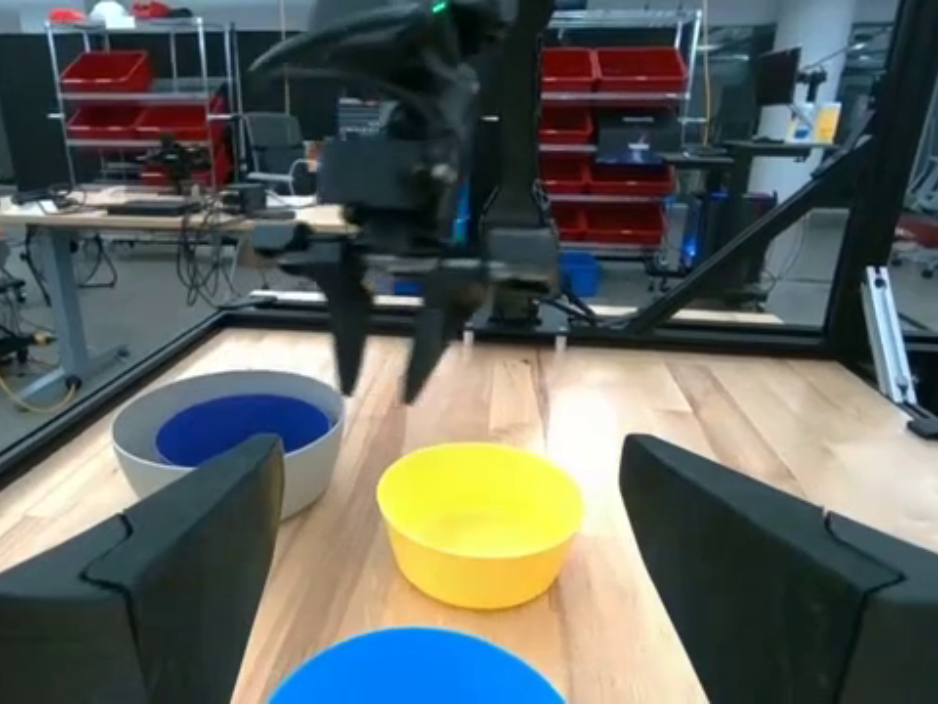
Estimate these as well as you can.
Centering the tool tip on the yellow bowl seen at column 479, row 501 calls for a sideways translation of 1.6 inches right.
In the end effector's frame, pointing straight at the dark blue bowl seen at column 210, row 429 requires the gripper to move down.
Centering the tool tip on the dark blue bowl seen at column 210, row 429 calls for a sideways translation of 6.1 inches left.
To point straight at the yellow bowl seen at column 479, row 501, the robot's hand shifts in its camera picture down.
